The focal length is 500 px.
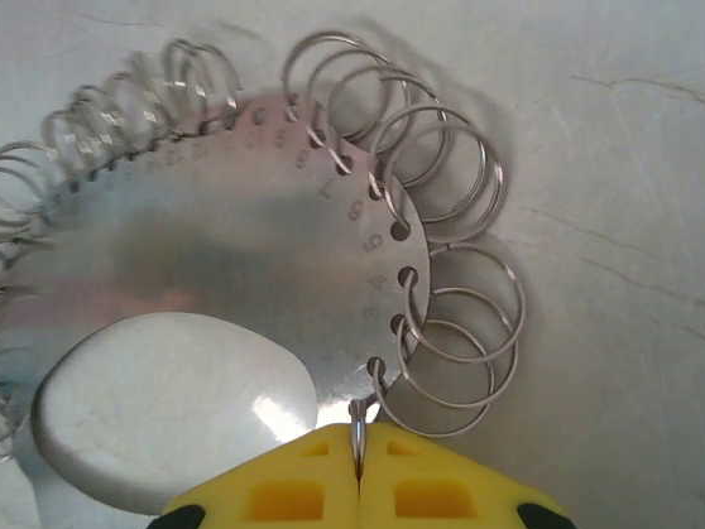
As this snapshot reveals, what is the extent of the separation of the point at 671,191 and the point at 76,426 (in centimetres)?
17.1

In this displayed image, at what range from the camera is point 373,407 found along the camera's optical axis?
10.7cm

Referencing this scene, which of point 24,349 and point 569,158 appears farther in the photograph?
point 24,349

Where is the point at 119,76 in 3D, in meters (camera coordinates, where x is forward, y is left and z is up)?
(0.150, 0.071, 0.058)

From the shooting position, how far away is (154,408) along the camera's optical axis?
13.9 cm

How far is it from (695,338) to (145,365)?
13.1cm

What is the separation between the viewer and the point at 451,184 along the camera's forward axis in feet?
0.33

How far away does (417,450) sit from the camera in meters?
0.08

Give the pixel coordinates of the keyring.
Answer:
[407, 297]

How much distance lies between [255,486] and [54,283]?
0.405ft

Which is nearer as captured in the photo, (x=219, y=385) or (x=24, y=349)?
(x=219, y=385)

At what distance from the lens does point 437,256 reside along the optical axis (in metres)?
0.10

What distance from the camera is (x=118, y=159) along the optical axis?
5.67 inches

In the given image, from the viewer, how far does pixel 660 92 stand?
0.09 metres

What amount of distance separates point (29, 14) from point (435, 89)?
0.16m

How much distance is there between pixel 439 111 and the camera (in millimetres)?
103

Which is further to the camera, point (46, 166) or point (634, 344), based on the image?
point (46, 166)

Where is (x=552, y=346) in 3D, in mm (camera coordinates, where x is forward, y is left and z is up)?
(92, -37, -15)
